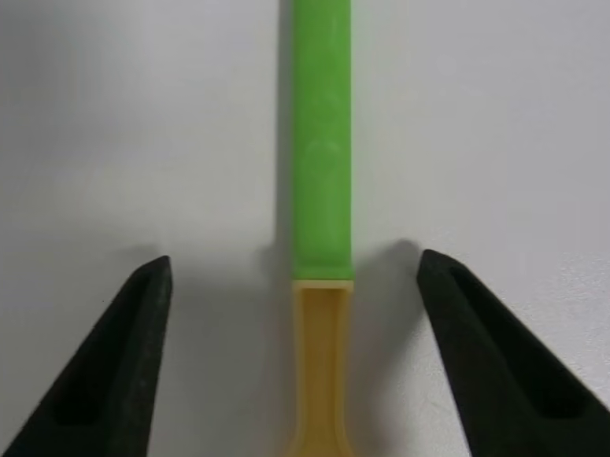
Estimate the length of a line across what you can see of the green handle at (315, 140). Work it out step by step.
Real size ~ 1.3 cm
Endpoints: (293, 140), (350, 140)
Size in the image = 350 - 293 = 57 px
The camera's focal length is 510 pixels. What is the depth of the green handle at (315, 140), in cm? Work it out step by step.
Depth = focal length * real size / size in the image = 510 * 1.3 / 57 = 11.6 cm
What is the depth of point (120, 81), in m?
0.128
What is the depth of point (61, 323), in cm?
13.2
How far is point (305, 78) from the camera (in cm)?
11.8
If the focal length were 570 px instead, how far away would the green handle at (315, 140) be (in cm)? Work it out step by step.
Depth = focal length * real size / size in the image = 570 * 1.3 / 57 = 13.0 cm
